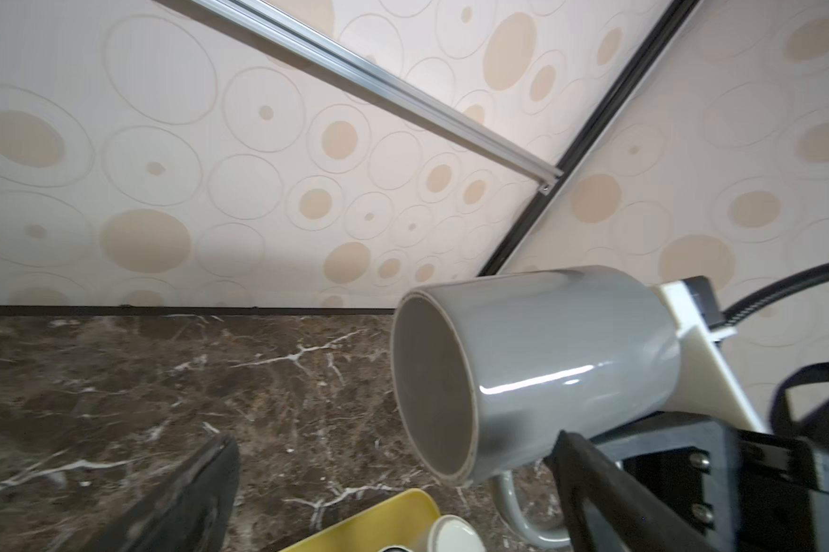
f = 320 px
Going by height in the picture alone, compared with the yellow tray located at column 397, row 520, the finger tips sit higher.
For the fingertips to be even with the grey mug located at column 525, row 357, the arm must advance 2.4 cm.
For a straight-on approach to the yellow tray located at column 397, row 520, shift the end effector 0.2 cm to the right and 38.5 cm down.
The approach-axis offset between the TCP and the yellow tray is 18.1 cm.
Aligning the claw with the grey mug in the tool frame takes 4.5 cm to the right and 1.4 cm up.
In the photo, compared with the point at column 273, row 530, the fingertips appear higher.
